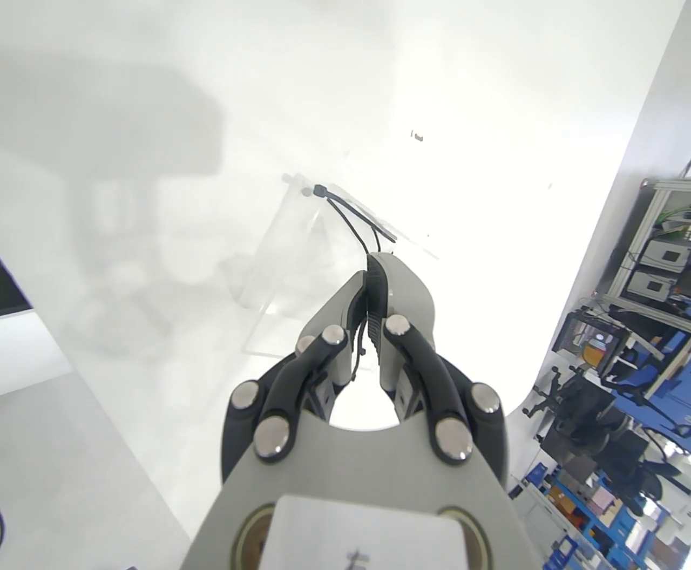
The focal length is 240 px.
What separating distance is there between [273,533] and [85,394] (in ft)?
0.513

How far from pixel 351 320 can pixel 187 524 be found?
0.248 m

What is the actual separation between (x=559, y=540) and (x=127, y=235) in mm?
5779

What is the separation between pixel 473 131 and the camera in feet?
0.628

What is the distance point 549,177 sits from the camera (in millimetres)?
267

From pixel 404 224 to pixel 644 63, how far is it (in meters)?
0.376

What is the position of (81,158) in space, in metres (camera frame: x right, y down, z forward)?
(-0.115, -0.043, 0.097)

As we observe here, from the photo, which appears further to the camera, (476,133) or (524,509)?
(524,509)

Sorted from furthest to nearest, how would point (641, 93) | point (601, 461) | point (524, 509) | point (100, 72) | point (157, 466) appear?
point (524, 509) > point (601, 461) > point (641, 93) > point (157, 466) > point (100, 72)

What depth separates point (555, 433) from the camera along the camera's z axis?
2.928 metres

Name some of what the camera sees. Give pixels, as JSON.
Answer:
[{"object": "black zip tie", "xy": [320, 191]}, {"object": "clear plastic stand", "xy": [280, 253]}]

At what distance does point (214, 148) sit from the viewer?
0.116 meters

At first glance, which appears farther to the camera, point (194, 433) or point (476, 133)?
point (476, 133)

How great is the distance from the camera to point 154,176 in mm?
109

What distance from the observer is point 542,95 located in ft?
0.707

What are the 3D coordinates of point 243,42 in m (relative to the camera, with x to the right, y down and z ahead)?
(-0.055, -0.101, 0.108)

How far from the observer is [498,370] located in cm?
39.6

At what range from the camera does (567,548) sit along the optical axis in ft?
10.769
